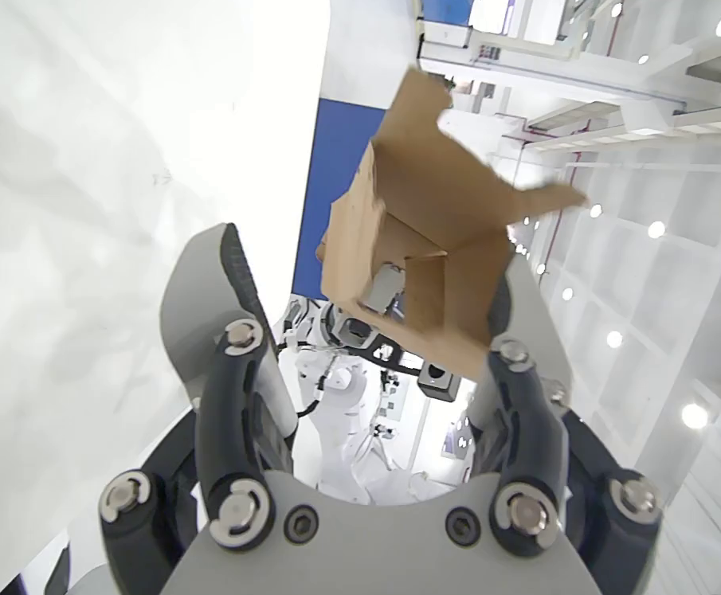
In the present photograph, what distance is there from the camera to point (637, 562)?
6.6 centimetres

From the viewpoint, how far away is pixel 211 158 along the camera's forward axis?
15.70 inches

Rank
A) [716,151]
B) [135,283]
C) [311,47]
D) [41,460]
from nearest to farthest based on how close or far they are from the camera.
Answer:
[41,460] < [135,283] < [311,47] < [716,151]

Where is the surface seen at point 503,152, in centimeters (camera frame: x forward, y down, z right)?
(749.2, -299.1, 297.2)

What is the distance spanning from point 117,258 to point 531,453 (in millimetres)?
336

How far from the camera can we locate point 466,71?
5.882 metres

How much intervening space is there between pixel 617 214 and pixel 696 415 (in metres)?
3.317

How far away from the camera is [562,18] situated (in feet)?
17.853

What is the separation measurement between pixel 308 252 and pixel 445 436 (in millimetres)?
7185

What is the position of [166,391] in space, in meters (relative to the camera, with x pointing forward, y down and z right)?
(0.437, 0.103, -0.214)

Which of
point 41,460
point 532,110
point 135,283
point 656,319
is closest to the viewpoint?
point 41,460

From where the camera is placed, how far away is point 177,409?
466mm

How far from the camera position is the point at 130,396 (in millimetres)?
374

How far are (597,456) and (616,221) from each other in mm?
7392

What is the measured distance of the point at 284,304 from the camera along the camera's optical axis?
0.771 meters

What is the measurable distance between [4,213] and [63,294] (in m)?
0.074

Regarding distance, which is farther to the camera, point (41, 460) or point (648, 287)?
point (648, 287)

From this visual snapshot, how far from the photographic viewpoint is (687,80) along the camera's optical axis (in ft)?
14.126

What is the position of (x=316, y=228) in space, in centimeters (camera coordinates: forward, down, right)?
(119.3, -21.7, -13.7)

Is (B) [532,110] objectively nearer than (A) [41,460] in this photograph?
No

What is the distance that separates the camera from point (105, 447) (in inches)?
14.01

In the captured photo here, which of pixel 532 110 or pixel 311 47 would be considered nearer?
pixel 311 47

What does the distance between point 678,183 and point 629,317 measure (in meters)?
2.038
